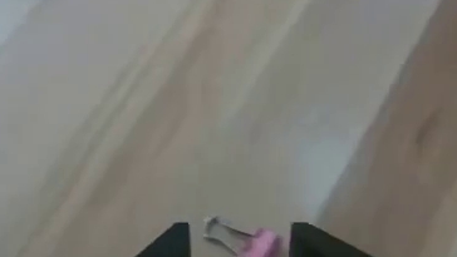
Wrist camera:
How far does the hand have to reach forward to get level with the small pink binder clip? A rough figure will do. 2 cm
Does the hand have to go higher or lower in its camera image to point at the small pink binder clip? down
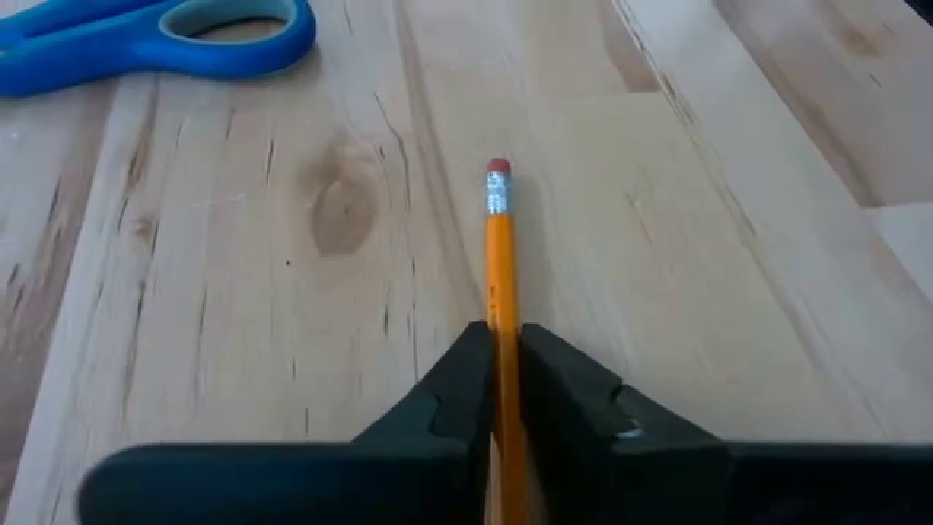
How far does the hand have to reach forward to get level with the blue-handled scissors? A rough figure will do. 3 cm
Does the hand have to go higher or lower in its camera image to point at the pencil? up
